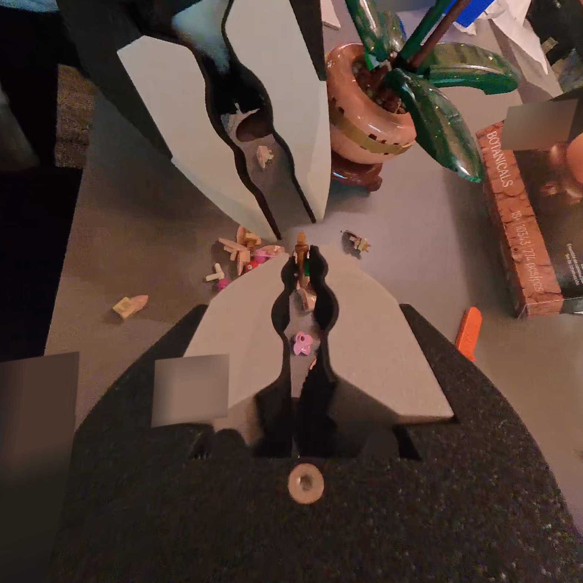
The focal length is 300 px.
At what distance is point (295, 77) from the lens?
111 mm

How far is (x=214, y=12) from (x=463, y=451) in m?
0.171

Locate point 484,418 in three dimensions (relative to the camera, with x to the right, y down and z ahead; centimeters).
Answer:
(4.1, 2.6, 6.2)

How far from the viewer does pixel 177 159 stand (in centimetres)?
12.3

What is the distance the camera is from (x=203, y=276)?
17.9cm

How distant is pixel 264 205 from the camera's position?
0.433ft

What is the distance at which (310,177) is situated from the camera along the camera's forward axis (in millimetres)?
124

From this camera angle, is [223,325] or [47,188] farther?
[47,188]

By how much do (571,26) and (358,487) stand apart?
252.9cm

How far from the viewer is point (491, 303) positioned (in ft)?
0.895

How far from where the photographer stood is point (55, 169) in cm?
28.7

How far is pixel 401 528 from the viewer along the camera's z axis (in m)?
0.045

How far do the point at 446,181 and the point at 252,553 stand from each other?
1.154ft

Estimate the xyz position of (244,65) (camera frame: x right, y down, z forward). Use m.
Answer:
(-0.018, -0.087, 0.111)

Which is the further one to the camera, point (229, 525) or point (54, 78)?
point (54, 78)

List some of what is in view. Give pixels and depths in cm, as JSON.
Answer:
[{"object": "orange brick separator", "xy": [469, 332], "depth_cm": 24.0}, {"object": "grey table", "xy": [432, 250], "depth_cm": 26.4}]

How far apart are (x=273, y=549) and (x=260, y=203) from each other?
0.114 meters

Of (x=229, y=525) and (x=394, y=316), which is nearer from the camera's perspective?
(x=229, y=525)
